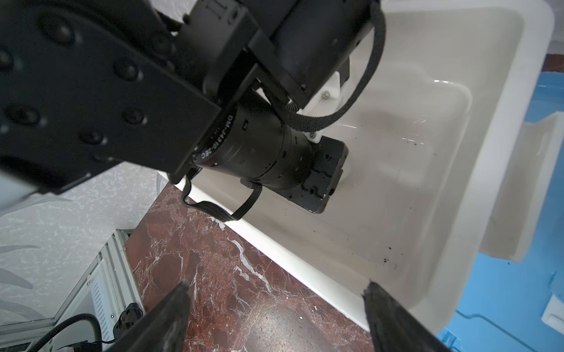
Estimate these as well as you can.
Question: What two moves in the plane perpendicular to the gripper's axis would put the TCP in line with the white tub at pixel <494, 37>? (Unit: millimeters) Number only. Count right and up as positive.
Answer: 167, 108

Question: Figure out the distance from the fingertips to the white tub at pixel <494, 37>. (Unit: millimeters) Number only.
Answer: 229

